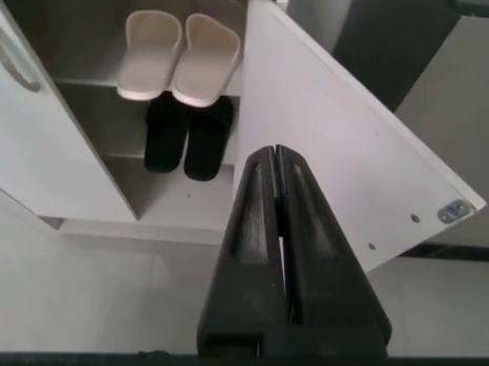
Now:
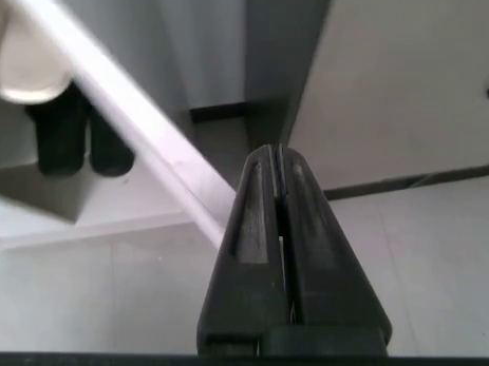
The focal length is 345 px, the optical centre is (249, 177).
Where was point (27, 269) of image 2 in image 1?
[77, 256]
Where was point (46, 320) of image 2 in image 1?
[81, 305]
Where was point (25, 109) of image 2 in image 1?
[145, 116]
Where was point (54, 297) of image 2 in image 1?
[93, 286]
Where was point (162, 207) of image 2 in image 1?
[213, 223]
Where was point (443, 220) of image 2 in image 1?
[454, 295]
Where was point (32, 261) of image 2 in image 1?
[82, 249]
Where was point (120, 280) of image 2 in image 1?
[155, 284]
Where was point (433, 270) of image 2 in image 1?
[440, 340]
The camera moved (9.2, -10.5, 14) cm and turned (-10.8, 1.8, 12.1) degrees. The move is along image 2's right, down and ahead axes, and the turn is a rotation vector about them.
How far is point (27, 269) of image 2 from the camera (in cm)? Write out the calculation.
Same point in image 1: (77, 256)
Lens distortion: small
Without the rotation = (77, 256) rotated by (10.8, -1.8, -12.1) degrees = (83, 225)
Shift in x = 83 − 27 = 56 px
Pixels from centre = 83 − 249 = -166 px
Depth = (focal length × move right − pixels from centre × move ahead) ÷ shift = (345 × 9.2 − (-166) × 14) ÷ 56 = (3174 − (-2324)) ÷ 56 = 5498 ÷ 56 = 98.2 cm
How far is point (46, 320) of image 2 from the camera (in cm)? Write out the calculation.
Same point in image 1: (81, 305)
Lens distortion: small
Without the rotation = (81, 305) rotated by (10.8, -1.8, -12.1) degrees = (101, 268)
Shift in x = 101 − 46 = 55 px
Pixels from centre = 101 − 249 = -148 px
Depth = (focal length × move right − pixels from centre × move ahead) ÷ shift = (345 × 9.2 − (-148) × 14) ÷ 55 = (3174 − (-2072)) ÷ 55 = 5246 ÷ 55 = 95.4 cm
